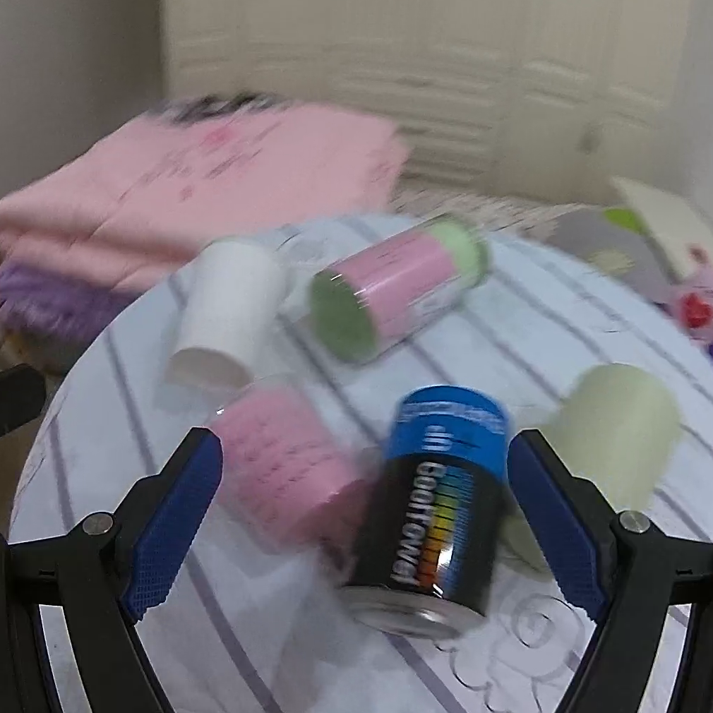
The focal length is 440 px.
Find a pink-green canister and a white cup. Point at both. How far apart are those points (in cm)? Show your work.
Pink-green canister: at (380, 294), depth ≈ 26.7 cm
White cup: at (238, 291), depth ≈ 26.0 cm
Offset across the image ≈ 8.7 cm
Depth offset = 26.7 - 26.0 = 0.7 cm
Total distance = sqrt(offset across the image^2 + depth offset^2) = sqrt(8.7^2 + 0.7^2) = 8.7 cm
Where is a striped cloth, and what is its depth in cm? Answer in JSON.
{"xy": [255, 651], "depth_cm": 15.3}
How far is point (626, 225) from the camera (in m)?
1.10
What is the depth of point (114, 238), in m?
0.77
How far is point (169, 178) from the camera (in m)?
0.87
